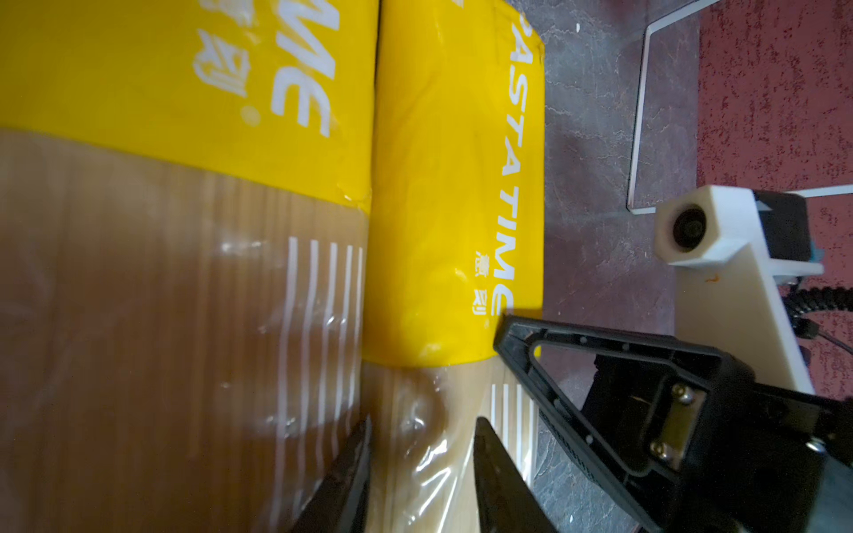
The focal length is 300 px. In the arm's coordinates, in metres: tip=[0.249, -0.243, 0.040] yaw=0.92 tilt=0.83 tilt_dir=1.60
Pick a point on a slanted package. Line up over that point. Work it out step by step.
Slanted package: at (188, 117)
Where the gripper would land: (421, 431)
Error right in the picture ≈ -0.059 m
Error up in the picture ≈ 0.077 m
Picture right, in the arm's axes = (cos(yaw), sin(yaw)) = (cos(0.92), sin(0.92)) = (0.606, 0.796)
Picture up, in the arm's axes = (-sin(yaw), cos(yaw)) = (-0.796, 0.606)
Move = error right × picture right + error up × picture up = -0.059 × (0.606, 0.796) + 0.077 × (-0.796, 0.606) = (-0.097, 0.000) m
Target = tip + move = (0.249, -0.243) + (-0.097, 0.000) = (0.152, -0.243) m
Distance to move = √((-0.097)² + 0.000²) = 0.097 m
Already lined up (within 0.02 m)? 0.097 ≥ 0.02, so no
